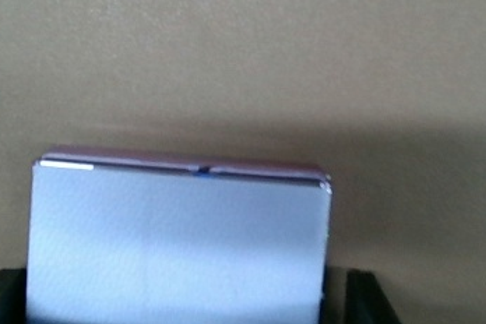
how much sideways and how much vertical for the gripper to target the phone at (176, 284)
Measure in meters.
left: 0.002 / up: 0.015
